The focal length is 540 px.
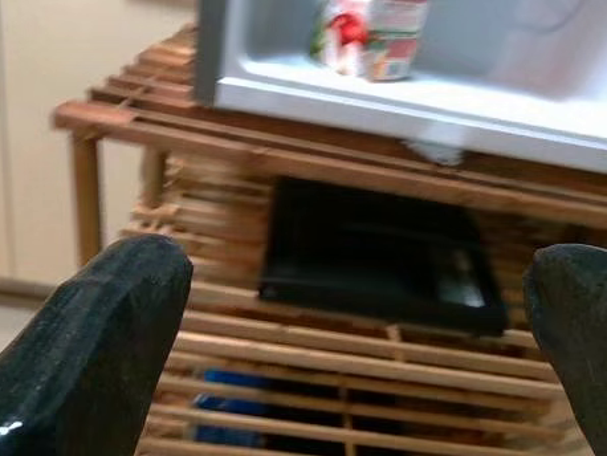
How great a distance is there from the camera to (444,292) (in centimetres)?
54.3

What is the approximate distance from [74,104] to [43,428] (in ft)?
1.29

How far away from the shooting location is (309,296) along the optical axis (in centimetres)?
52.4

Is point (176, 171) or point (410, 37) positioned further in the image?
point (176, 171)

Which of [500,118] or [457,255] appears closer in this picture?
[500,118]

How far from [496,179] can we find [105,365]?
419mm

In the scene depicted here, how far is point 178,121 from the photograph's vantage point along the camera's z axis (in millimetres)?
419

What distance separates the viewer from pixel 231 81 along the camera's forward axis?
43.3 centimetres

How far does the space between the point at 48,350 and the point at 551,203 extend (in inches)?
16.52

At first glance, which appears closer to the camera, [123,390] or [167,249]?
[123,390]

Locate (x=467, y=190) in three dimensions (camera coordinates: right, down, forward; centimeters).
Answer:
(12.6, -3.0, 41.1)

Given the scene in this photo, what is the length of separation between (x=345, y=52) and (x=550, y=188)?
8.26 inches

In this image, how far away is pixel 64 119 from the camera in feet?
1.29

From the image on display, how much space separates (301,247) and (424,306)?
139 millimetres

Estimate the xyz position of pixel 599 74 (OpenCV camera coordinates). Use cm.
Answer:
(28.2, -14.6, 50.0)

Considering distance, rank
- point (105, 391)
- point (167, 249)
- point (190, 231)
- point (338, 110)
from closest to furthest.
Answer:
point (105, 391) < point (167, 249) < point (338, 110) < point (190, 231)

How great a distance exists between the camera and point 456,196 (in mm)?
414

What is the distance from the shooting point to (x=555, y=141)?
45.8cm

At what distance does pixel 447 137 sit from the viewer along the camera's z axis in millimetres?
454

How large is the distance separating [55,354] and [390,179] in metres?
0.36

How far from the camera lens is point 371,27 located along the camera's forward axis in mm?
449

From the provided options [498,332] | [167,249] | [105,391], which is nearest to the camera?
[105,391]

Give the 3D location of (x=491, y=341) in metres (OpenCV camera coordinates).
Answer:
(0.194, 0.117, 0.554)
